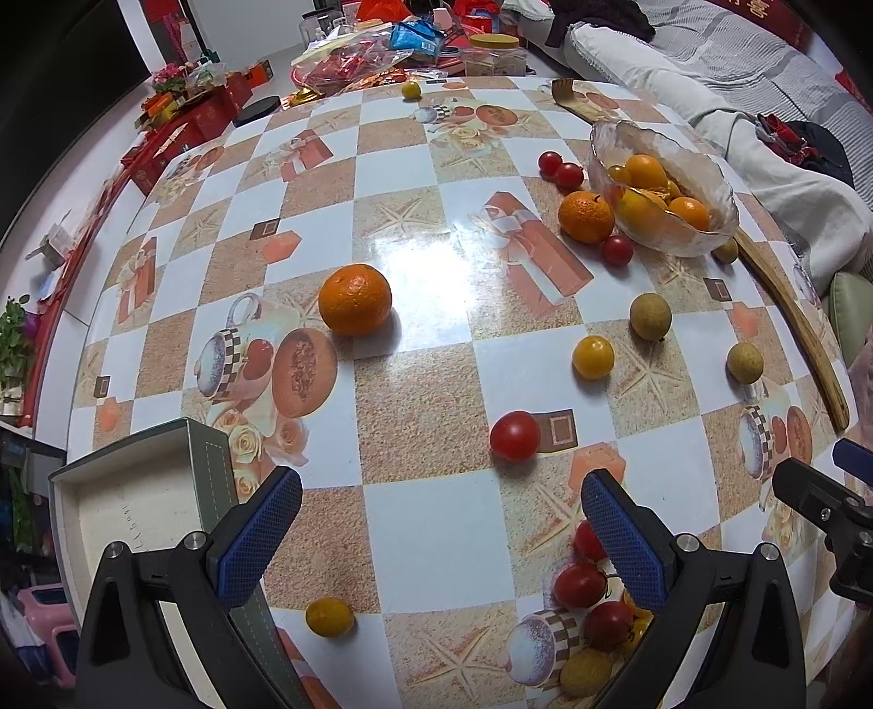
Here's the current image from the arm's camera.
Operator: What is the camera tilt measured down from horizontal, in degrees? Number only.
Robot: 66
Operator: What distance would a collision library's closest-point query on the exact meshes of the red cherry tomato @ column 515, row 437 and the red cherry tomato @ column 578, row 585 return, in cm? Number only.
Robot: 5.5
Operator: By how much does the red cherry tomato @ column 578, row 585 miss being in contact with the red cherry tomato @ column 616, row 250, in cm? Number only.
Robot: 16.9
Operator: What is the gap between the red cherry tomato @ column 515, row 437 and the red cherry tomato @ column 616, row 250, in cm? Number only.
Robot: 11.5
